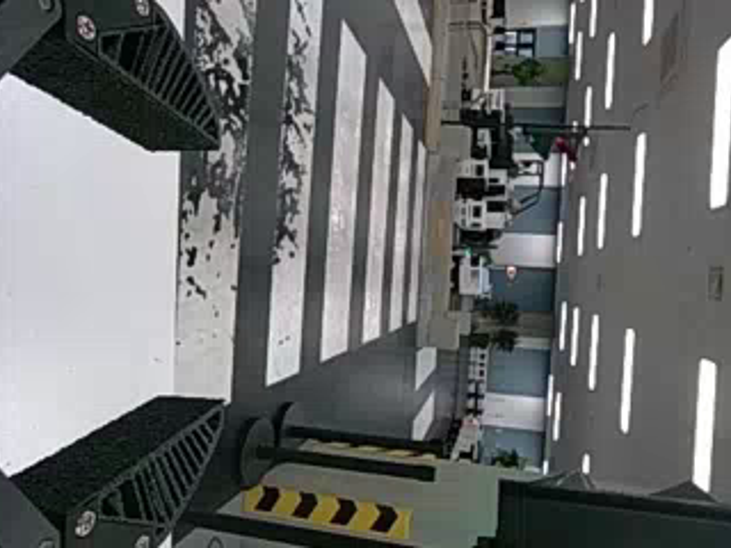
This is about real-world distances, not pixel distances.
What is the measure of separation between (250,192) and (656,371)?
4.438 m

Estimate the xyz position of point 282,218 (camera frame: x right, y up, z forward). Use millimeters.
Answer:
(-424, 289, 2591)

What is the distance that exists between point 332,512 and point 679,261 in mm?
3827

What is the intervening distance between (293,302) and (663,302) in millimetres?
3832

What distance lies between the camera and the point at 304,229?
2.876m

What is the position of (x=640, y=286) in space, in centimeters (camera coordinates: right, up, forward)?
(318.4, -14.5, 549.8)

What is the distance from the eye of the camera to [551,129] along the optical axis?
6030mm

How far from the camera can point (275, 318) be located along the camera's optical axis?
2587mm

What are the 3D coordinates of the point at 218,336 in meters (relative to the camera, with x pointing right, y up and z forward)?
(-0.602, -0.258, 2.092)

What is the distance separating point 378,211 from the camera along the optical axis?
432.2 centimetres

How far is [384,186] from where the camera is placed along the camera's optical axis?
4498 mm

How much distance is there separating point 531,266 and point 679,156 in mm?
8965

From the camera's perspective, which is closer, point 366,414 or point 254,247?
point 254,247

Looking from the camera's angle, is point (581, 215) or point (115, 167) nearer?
point (115, 167)

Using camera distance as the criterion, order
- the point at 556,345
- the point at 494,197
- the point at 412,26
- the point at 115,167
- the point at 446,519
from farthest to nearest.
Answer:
the point at 556,345 → the point at 494,197 → the point at 412,26 → the point at 446,519 → the point at 115,167

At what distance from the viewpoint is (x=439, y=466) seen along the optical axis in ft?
8.848

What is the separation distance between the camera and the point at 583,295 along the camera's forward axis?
30.429 ft

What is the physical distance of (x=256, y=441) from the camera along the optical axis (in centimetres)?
239.1

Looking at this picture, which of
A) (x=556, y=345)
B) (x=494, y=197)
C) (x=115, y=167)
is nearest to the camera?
(x=115, y=167)

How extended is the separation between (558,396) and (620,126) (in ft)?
23.861

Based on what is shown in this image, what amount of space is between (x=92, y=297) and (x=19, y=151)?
0.152 metres

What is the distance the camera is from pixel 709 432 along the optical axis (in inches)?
134.43
